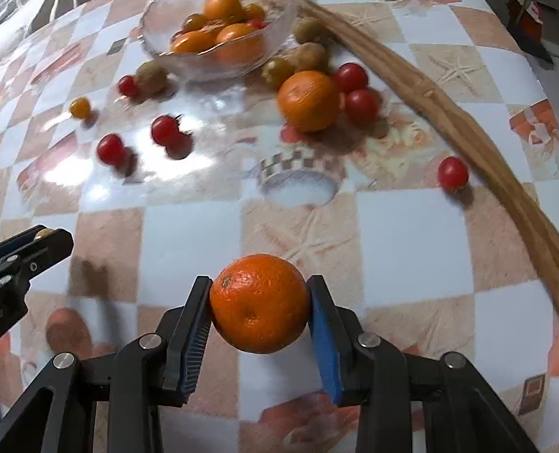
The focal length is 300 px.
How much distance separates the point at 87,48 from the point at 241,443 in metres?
0.414

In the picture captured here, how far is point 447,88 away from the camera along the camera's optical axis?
0.173 m

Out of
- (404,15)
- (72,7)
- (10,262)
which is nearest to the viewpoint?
(10,262)

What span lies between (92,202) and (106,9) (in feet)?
0.996

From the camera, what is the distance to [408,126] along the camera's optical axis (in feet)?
0.559

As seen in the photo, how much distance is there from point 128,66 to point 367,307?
0.281 m

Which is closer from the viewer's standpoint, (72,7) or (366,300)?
(366,300)

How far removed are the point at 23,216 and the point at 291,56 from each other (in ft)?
0.873

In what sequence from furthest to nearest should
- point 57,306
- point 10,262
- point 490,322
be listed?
1. point 57,306
2. point 490,322
3. point 10,262

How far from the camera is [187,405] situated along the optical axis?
0.469 feet

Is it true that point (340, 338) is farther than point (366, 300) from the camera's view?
No

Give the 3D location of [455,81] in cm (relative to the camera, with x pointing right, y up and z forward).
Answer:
(13.2, 10.4, 17.3)

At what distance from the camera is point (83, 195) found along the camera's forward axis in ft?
0.630

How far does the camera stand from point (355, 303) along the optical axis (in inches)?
5.83

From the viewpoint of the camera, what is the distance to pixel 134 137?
0.198 m

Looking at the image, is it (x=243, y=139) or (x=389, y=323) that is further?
(x=243, y=139)

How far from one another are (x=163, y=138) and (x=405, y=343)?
0.188 m

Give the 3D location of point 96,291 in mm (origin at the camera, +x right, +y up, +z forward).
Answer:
(-121, -46, 169)

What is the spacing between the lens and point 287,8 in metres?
0.156

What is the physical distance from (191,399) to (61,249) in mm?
119

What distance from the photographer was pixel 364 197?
162mm

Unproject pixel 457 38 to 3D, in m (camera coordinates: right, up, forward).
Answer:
(0.156, 0.155, 0.182)

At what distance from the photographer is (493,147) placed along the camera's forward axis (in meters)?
0.147
